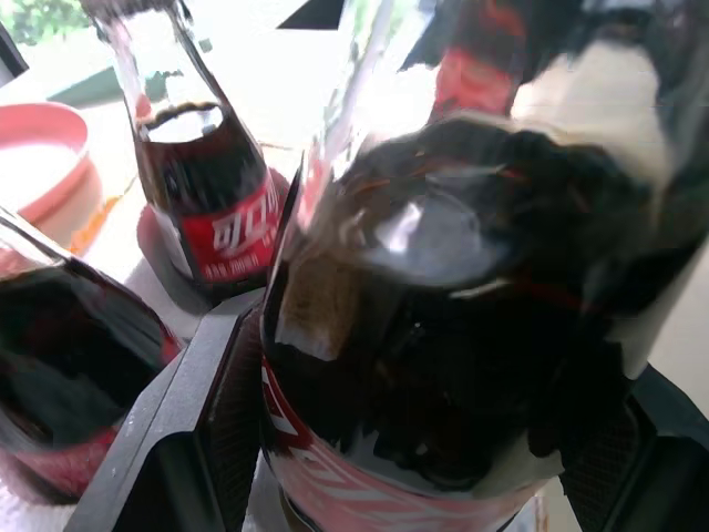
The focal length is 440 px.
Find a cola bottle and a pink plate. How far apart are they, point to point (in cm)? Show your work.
Cola bottle: pixel (205, 176), depth ≈ 13.8 cm
Pink plate: pixel (42, 135), depth ≈ 37.1 cm
Difference across the image ≈ 23.7 cm
Depth difference = 37.1 − 13.8 = 23.3 cm
Total distance = √(difference across the image² + depth difference²) = √(23.7² + 23.3²) = 33.2 cm
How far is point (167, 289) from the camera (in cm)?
15.8
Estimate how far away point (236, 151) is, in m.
0.144
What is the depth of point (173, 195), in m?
0.138
